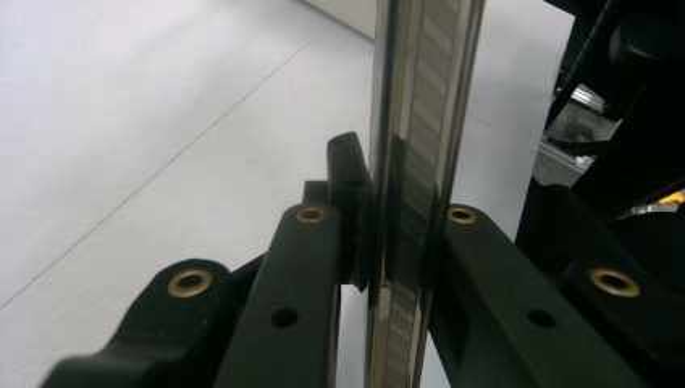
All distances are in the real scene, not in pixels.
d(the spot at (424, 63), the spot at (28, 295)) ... 188mm.
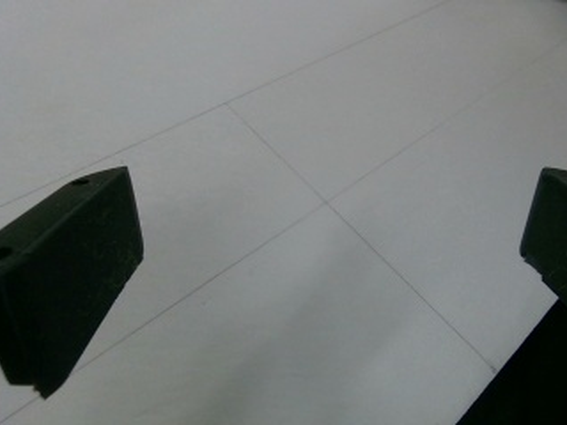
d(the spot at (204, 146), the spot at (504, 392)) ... 186mm.
